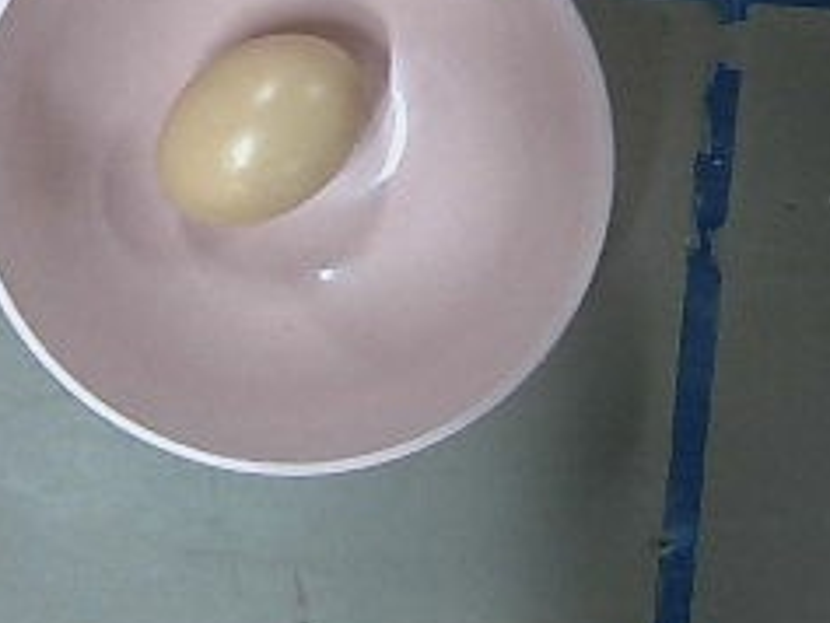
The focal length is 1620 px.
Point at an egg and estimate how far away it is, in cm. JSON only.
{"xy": [264, 131], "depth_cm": 39.5}
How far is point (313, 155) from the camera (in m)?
0.399
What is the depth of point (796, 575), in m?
0.453
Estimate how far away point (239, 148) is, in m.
0.396
